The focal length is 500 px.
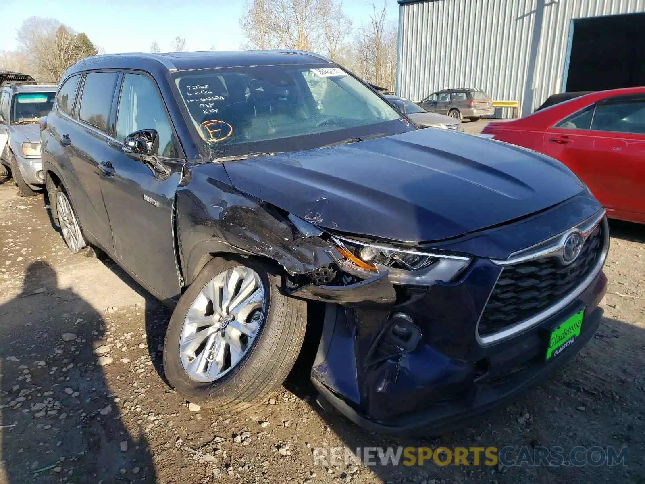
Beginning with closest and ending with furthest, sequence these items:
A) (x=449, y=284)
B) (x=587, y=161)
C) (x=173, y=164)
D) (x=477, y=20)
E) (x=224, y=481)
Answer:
(x=449, y=284)
(x=224, y=481)
(x=173, y=164)
(x=587, y=161)
(x=477, y=20)

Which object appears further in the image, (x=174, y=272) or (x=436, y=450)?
(x=174, y=272)

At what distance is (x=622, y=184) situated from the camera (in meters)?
4.71

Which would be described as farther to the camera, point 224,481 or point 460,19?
point 460,19

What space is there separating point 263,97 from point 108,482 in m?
2.34

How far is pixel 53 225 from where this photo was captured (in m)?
6.68

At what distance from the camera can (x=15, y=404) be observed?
9.52 feet

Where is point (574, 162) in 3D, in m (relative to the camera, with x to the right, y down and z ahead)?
(2.58, -0.81, 5.12)

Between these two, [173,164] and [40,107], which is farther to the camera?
[40,107]

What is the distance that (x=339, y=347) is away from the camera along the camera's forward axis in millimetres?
2125

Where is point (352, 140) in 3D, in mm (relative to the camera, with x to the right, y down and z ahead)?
(185, -632, 3131)

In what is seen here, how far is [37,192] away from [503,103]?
747 inches

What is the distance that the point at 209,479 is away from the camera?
2287 millimetres

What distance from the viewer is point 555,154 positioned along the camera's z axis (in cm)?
529

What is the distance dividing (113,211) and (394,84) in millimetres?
35510

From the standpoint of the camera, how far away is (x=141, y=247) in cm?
331

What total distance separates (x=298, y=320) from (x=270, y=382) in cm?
33

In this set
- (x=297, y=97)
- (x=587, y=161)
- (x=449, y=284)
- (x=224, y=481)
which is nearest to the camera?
(x=449, y=284)

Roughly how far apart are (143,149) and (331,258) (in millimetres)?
1561

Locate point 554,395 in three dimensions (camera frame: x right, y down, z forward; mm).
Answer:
(1249, 825, 2697)

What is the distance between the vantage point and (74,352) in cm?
345

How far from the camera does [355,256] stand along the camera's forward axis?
205 cm

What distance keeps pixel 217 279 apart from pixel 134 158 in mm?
1013
